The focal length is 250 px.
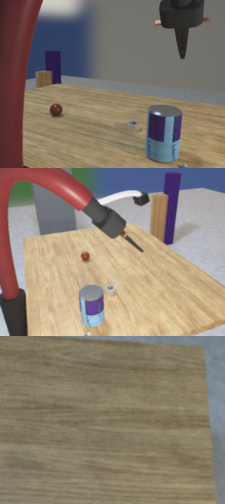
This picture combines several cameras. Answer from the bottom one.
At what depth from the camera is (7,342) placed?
1.613 ft

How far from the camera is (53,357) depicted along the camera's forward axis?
47.5 centimetres

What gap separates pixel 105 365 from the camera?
1.528 feet

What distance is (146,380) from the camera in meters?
0.450

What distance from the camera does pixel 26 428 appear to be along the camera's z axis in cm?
40.5

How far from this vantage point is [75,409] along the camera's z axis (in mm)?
421

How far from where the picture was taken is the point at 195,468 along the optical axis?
368 millimetres

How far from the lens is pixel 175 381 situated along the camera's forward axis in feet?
1.472

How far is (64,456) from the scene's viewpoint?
38.0cm
